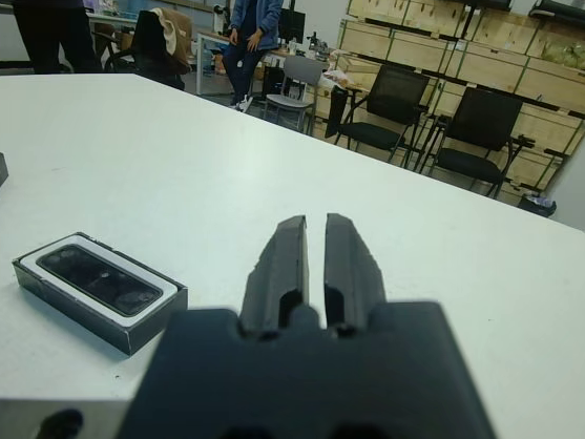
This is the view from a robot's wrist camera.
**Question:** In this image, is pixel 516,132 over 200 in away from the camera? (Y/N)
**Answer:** N

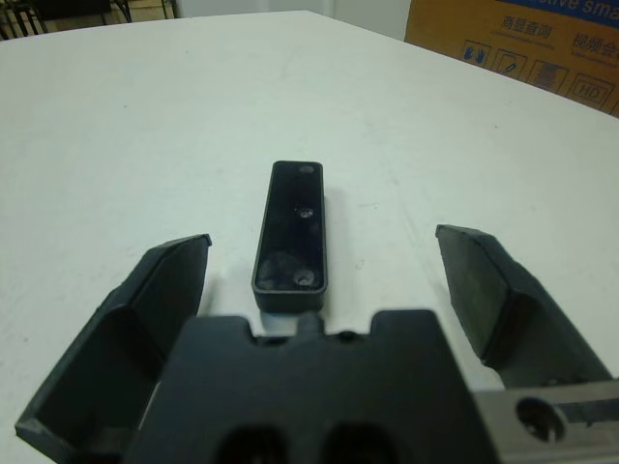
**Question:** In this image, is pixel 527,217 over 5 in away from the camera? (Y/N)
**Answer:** Y

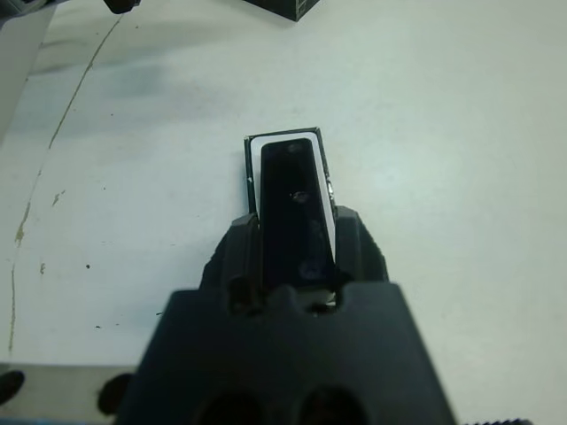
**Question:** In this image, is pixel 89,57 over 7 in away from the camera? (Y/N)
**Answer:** Y

